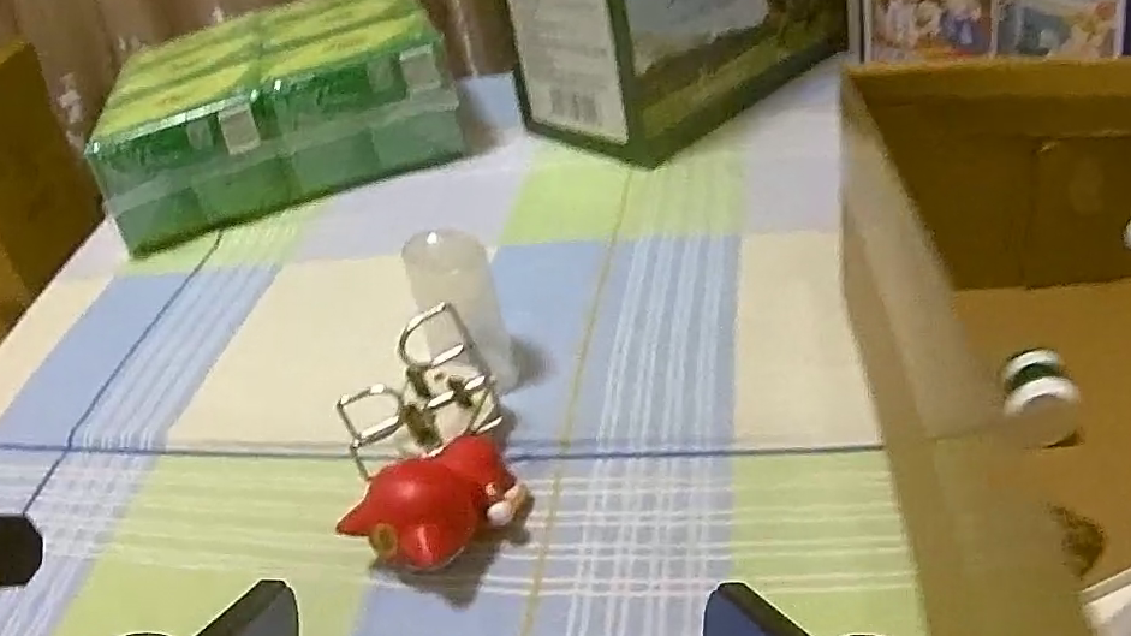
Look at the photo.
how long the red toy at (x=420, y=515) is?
0.065 m.
